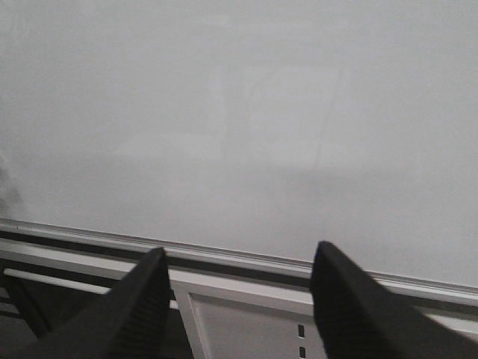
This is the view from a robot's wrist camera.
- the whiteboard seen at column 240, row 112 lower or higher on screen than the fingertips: higher
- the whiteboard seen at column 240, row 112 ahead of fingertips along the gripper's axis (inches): 8
